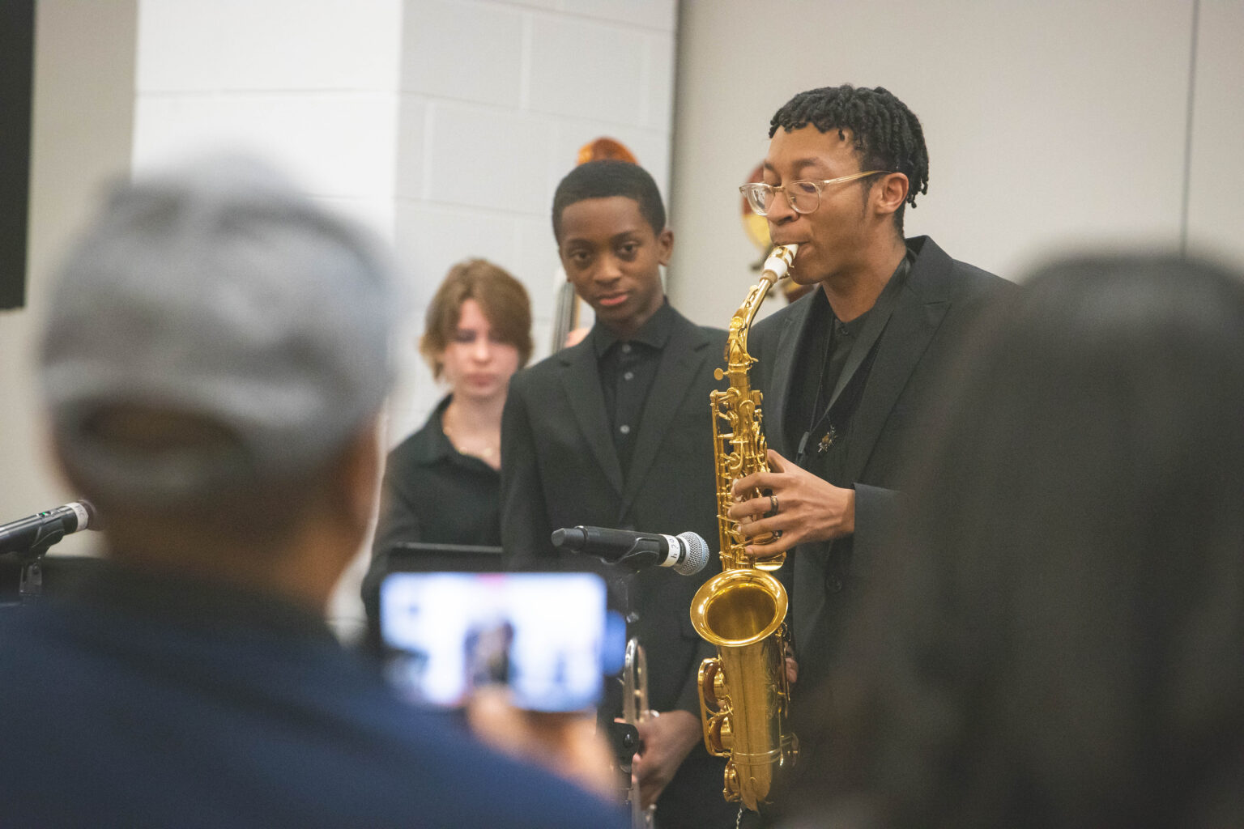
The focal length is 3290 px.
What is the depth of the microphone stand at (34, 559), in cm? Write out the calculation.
Edge pixels: (65, 512), (17, 600)
True size parallel to the image plane ~ 13.3 cm
Size in the image = sqrt((65 - 17)**2 + (600 - 512)**2) = 100 px
Depth = focal length * true size / size in the image = 3290 * 13.3 / 100 = 437.6 cm
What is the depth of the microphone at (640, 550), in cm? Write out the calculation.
Edge pixels: (553, 545), (709, 553)
True size parallel to the image plane ~ 20.4 cm
Size in the image = sqrt((709 - 553)**2 + (553 - 545)**2) = 156 px
Depth = focal length * true size / size in the image = 3290 * 20.4 / 156 = 430.2 cm
